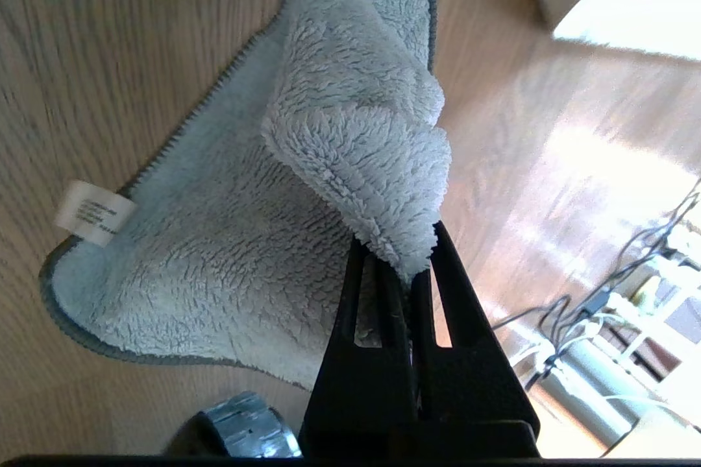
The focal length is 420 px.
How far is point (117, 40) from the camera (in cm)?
20.0
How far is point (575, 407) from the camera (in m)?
1.242
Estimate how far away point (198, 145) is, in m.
0.243
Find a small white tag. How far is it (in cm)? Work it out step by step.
Location: (94, 211)
Opposite edges: (82, 238), (105, 189)
Span in pixels = √((105 - 82)² + (238 - 189)²) = 54 px
Actual span ≈ 3.2 cm
Depth = focal length · actual span / span in pixels = 420 · 3.2 / 54 = 24.9 cm
